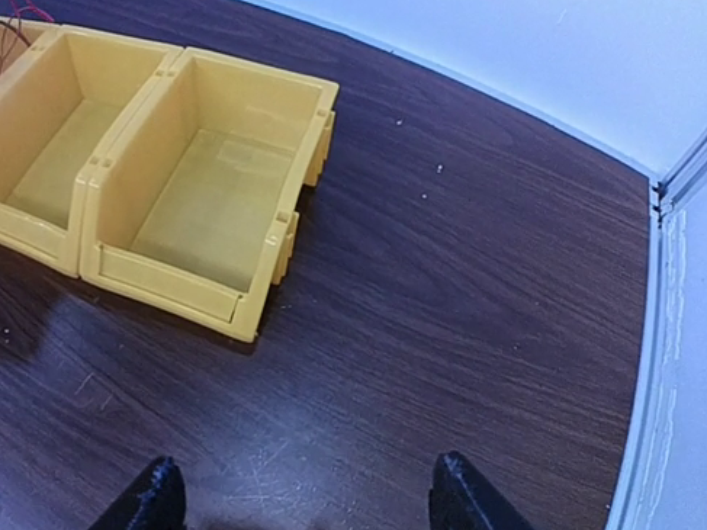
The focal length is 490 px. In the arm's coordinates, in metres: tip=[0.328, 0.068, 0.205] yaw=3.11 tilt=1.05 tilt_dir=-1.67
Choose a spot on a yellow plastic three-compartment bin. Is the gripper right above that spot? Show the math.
Yellow plastic three-compartment bin: at (137, 164)
Where the gripper would land: (275, 514)
Gap right in the image ≈ -0.096 m
Gap up in the image ≈ 0.204 m
Image right, in the arm's axes = (cos(yaw), sin(yaw)) = (cos(3.11), sin(3.11)) = (-1.000, 0.032)
Image up, in the arm's axes = (-sin(yaw), cos(yaw)) = (-0.032, -1.000)
Move = gap right · image right + gap up · image up = -0.096 · (-1.000, 0.032) + 0.204 · (-0.032, -1.000) = (0.089, -0.207) m
Goal = tip + move = (0.328, 0.068) + (0.089, -0.207) = (0.417, -0.139) m
Length of the move = √(0.089² + (-0.207)²) = 0.225 m
Lined up (within 0.02 m)? 0.225 ≥ 0.02, so no
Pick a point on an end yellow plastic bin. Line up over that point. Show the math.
End yellow plastic bin: at (192, 215)
Where the gripper would land: (275, 514)
Gap right in the image ≈ -0.063 m
Gap up in the image ≈ 0.203 m
Image right, in the arm's axes = (cos(yaw), sin(yaw)) = (cos(3.11), sin(3.11)) = (-1.000, 0.032)
Image up, in the arm's axes = (-sin(yaw), cos(yaw)) = (-0.032, -1.000)
Move = gap right · image right + gap up · image up = -0.063 · (-1.000, 0.032) + 0.203 · (-0.032, -1.000) = (0.057, -0.205) m
Goal = tip + move = (0.328, 0.068) + (0.057, -0.205) = (0.385, -0.137) m
Length of the move = √(0.057² + (-0.205)²) = 0.213 m
Lined up already (within 0.02 m)? 0.213 ≥ 0.02, so no
